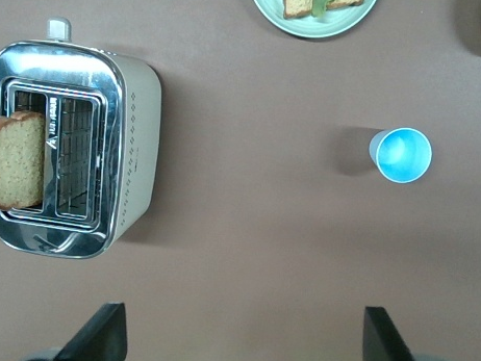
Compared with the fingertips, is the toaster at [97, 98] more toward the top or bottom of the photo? top
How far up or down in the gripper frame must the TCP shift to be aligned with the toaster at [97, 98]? up: 4.9in
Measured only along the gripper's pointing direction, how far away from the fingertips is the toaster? ~11.5in
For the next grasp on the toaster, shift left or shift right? left
